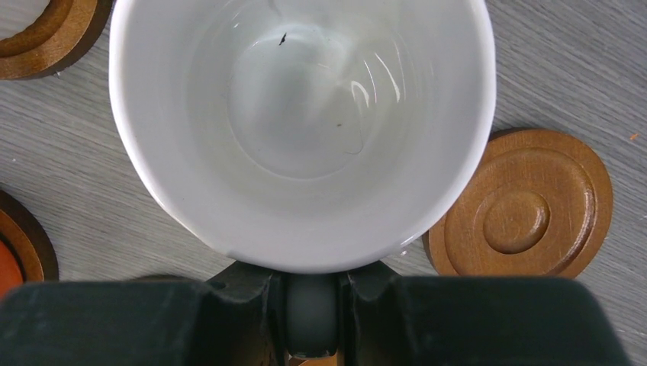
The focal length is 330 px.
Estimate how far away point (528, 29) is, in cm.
17.1
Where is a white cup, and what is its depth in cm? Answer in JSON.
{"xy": [304, 107], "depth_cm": 13.9}
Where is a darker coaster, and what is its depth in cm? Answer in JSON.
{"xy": [524, 224], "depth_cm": 19.4}
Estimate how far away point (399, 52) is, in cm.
10.8
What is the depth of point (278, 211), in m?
0.107
